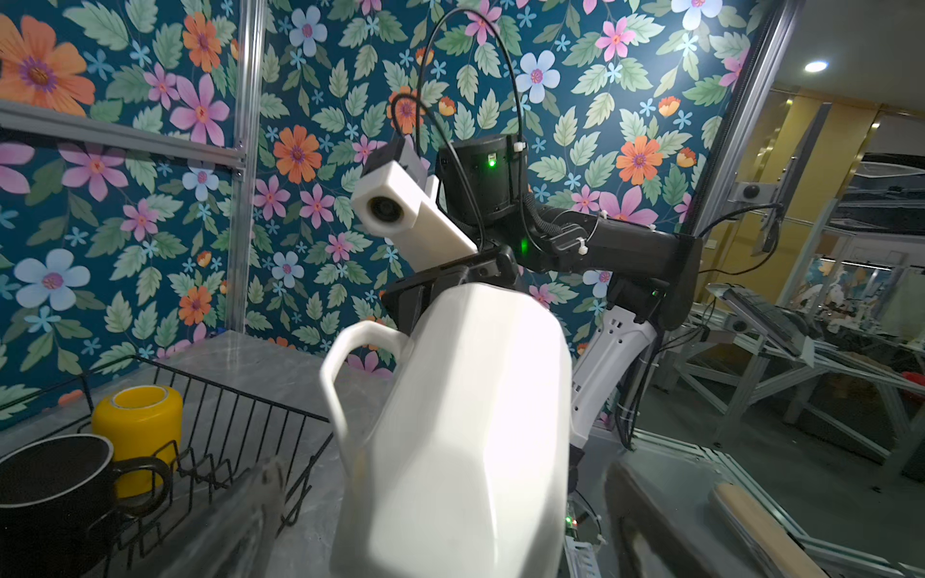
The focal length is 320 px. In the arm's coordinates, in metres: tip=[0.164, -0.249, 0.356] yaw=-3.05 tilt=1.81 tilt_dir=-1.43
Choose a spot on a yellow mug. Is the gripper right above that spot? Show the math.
Yellow mug: at (139, 416)
Going straight down, the gripper lands at: (441, 479)
Offset right in the picture ≈ -0.307 m
Offset up in the picture ≈ 0.249 m
Picture right, in the arm's axes = (cos(yaw), sin(yaw)) = (cos(-3.05), sin(-3.05)) = (-0.996, -0.091)
Picture up, in the arm's axes = (-sin(yaw), cos(yaw)) = (0.091, -0.996)
Move = offset right × picture right + offset up × picture up = -0.307 × (-0.996, -0.091) + 0.249 × (0.091, -0.996) = (0.328, -0.220) m
Target = tip + move = (0.164, -0.249) + (0.328, -0.220) = (0.492, -0.469) m
Length of the move = √(0.328² + (-0.220)²) = 0.395 m
Lined up (within 0.02 m)? 0.395 ≥ 0.02, so no
